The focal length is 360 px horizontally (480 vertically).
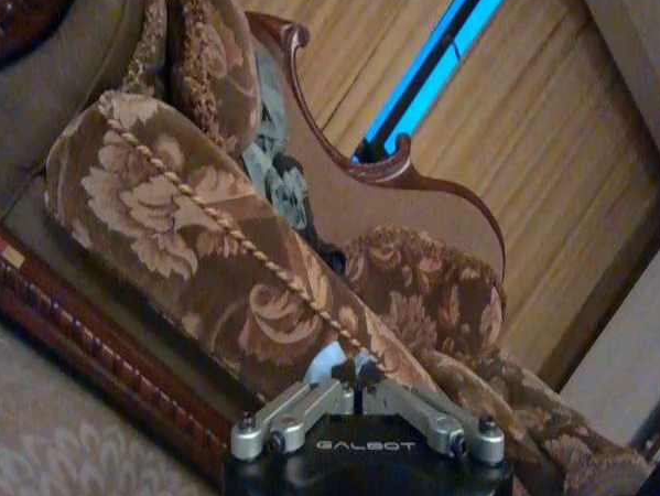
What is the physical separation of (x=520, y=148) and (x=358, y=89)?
1202 millimetres

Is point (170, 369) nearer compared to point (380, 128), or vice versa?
point (170, 369)

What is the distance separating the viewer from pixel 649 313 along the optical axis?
224.8 centimetres

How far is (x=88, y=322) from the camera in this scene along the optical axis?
639 millimetres

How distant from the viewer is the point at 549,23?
230.9 centimetres

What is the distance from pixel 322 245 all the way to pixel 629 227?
2.768m

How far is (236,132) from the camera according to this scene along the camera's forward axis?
771 millimetres

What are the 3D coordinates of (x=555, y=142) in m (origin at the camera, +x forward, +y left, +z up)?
(2.477, -1.581, 0.552)

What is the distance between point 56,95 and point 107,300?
0.263 metres

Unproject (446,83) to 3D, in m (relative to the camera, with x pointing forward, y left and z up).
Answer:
(2.257, -0.737, 0.779)

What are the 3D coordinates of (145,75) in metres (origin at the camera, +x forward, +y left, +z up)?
(0.657, 0.334, 0.235)

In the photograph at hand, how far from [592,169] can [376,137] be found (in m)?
1.645

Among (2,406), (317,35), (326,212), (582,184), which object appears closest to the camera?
(2,406)

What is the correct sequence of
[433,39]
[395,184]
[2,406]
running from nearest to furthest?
[2,406] → [395,184] → [433,39]

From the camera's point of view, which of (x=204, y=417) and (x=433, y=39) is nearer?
(x=204, y=417)

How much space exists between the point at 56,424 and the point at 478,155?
2.396 metres

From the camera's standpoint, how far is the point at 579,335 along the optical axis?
287.9 centimetres

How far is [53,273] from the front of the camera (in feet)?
2.036

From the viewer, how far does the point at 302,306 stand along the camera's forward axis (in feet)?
2.112

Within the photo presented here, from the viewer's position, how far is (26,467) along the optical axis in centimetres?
55.9

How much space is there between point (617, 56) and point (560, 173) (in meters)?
0.650

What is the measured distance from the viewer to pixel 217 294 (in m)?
0.598

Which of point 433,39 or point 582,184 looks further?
point 582,184
